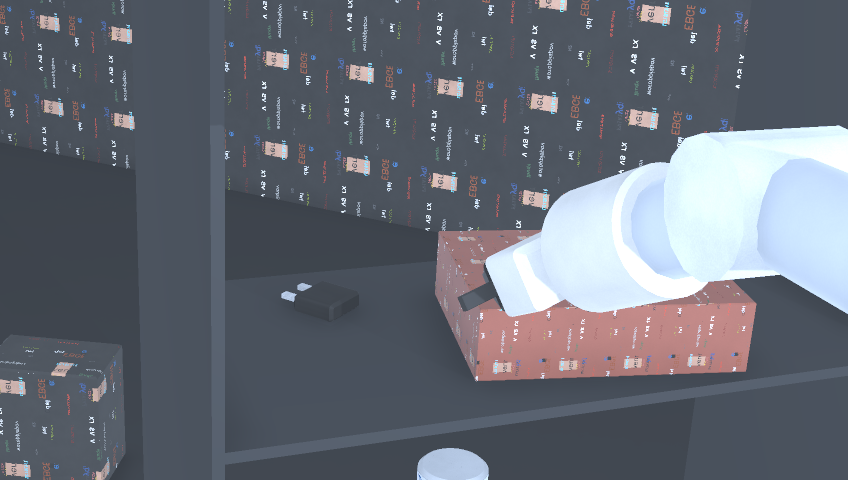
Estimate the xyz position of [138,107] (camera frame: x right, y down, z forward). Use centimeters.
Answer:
(-22.1, -10.2, 101.5)

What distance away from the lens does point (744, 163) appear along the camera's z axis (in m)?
0.546

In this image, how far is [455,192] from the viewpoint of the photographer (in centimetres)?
386.0

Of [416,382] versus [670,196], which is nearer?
[670,196]

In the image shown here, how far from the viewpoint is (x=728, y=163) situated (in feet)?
1.799

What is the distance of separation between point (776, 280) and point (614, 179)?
57.9cm

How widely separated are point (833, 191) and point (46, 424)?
2164mm

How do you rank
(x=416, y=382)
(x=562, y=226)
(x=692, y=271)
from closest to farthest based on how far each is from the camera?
(x=692, y=271) → (x=562, y=226) → (x=416, y=382)

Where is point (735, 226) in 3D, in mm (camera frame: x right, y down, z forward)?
(130, -6, 547)

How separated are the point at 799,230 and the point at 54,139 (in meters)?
4.165

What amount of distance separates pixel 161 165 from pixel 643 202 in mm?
427

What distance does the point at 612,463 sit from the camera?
8.888 ft

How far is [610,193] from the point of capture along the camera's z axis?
64.2cm

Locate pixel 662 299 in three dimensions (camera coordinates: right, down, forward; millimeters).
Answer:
(117, 29, 645)

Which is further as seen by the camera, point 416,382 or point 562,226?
point 416,382

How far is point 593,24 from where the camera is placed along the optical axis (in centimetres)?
353.1

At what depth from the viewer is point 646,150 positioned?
357.9cm

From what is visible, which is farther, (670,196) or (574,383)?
(574,383)

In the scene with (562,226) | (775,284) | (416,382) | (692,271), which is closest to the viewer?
(692,271)

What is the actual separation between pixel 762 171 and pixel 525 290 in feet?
0.577

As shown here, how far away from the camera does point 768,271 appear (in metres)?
0.566

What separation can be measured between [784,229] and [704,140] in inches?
2.40

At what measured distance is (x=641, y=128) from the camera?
3.566m
